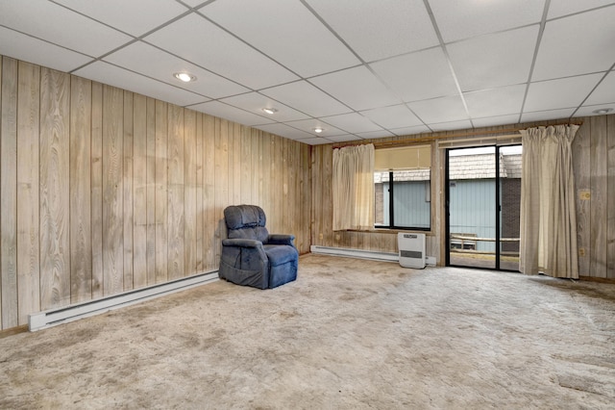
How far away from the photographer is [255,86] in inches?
127

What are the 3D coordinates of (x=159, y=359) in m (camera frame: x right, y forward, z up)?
(-1.08, 2.20, -1.13)

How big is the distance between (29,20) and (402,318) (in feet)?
12.5

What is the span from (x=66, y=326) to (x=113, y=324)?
1.34ft

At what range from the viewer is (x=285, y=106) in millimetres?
3922

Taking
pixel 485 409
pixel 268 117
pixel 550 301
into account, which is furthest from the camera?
pixel 268 117

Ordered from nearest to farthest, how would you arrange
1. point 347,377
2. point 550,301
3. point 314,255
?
point 347,377, point 550,301, point 314,255

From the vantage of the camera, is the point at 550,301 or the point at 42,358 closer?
the point at 42,358

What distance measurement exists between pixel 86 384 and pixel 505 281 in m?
4.91

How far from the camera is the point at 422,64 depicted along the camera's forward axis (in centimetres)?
271

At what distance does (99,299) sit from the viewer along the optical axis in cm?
309

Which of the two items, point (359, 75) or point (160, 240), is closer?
point (359, 75)

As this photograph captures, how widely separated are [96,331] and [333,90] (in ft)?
10.8

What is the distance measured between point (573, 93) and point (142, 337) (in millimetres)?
5092

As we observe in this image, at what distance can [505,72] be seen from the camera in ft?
9.37

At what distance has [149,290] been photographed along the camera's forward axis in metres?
3.55

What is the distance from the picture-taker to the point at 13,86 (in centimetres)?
261

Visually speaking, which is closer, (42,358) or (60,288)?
(42,358)

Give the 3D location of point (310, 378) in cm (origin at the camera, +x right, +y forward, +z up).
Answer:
(2, 197, -114)

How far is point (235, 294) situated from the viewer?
371 centimetres

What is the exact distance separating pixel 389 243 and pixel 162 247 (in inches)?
158

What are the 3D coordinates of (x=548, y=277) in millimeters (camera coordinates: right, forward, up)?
(3605, 4508, -1086)

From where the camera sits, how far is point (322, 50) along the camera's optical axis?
2459mm
